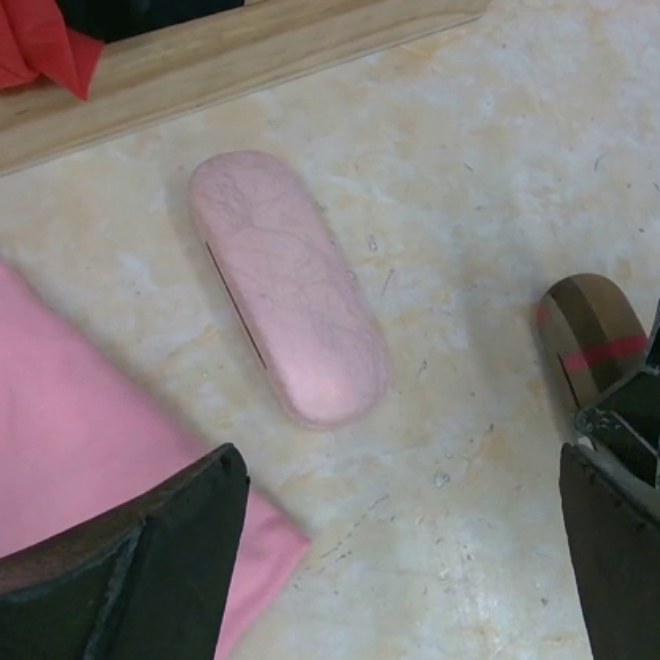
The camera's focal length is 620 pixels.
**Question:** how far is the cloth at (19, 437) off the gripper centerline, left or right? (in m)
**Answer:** Left by 0.172 metres.

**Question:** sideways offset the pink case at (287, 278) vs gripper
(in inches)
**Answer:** Left by 2.3 inches.

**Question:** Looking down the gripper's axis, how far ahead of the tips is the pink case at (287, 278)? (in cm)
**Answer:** 16.1 centimetres.

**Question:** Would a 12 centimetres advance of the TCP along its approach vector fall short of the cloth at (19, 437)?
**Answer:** Nope.

